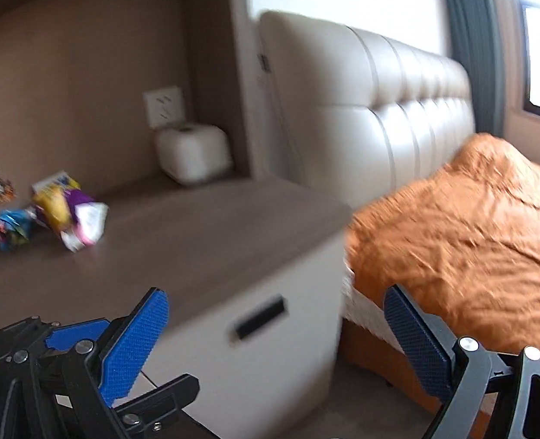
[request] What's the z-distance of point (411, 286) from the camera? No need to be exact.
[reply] Around 551 millimetres.
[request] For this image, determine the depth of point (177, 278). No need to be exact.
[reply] Around 260 millimetres.
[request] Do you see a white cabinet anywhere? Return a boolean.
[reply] True
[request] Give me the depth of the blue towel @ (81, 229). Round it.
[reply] I don't see the blue towel anywhere in the frame.
